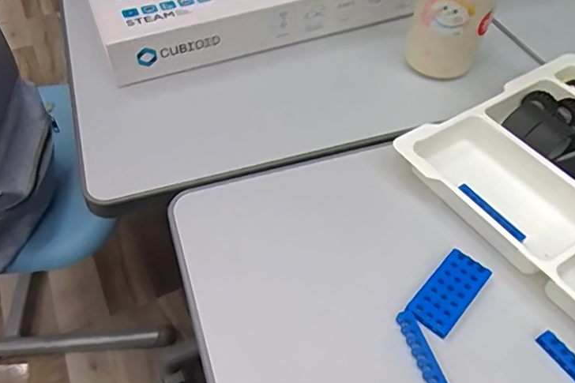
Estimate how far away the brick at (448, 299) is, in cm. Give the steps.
Endpoints: (473, 259), (423, 326)
Physical span ≈ 6.0 cm
Span in the image = sqrt((473 - 423)^2 + (326 - 259)^2) = 84 px
Focal length ≈ 500 px
Distance = focal length * physical span / span in the image = 500 * 6.0 / 84 = 35.7 cm
